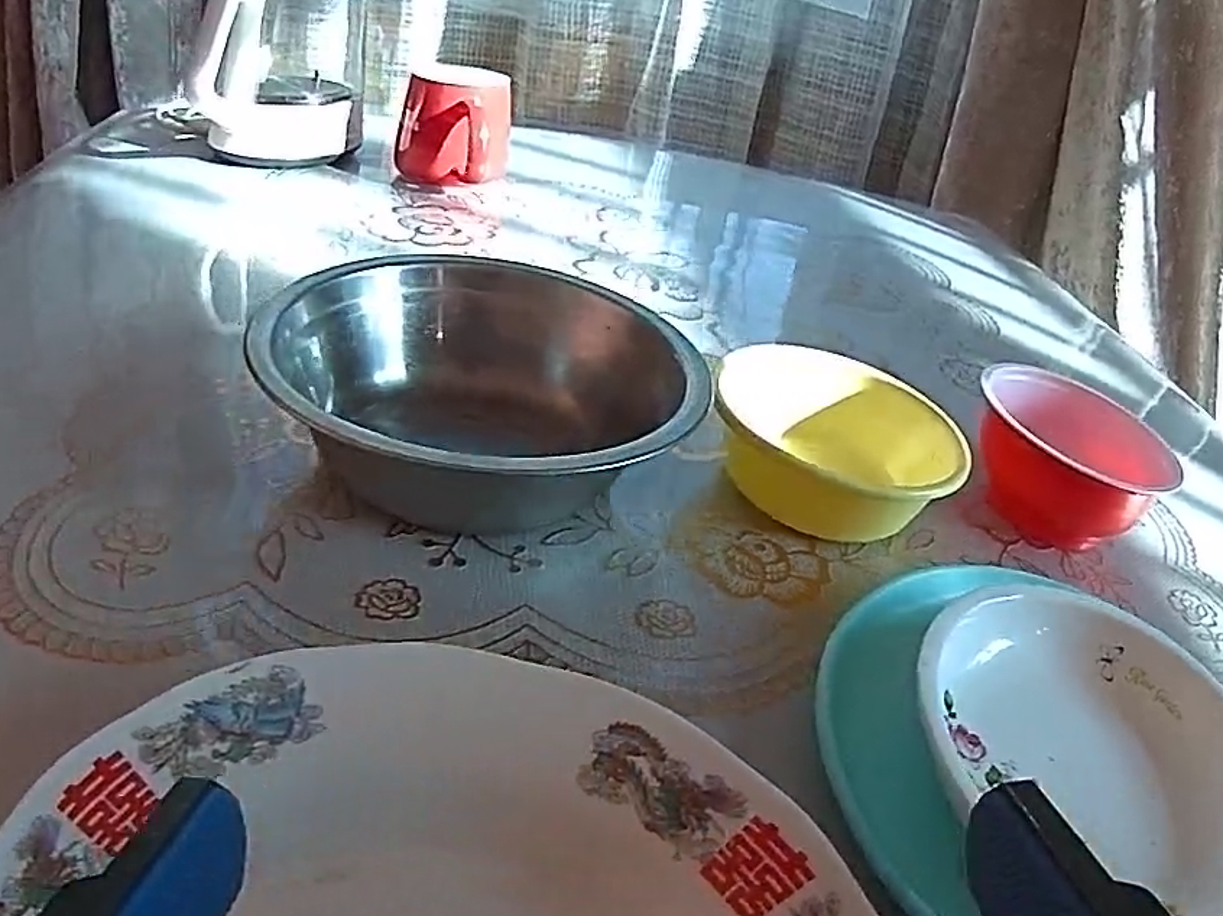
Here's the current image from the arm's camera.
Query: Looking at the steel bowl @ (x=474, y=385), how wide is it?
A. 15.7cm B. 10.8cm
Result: A. 15.7cm
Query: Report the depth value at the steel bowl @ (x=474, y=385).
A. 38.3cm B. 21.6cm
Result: A. 38.3cm
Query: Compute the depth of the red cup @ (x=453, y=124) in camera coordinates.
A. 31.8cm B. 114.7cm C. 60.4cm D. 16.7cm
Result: C. 60.4cm
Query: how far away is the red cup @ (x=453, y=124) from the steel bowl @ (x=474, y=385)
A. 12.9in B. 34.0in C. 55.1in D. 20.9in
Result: A. 12.9in
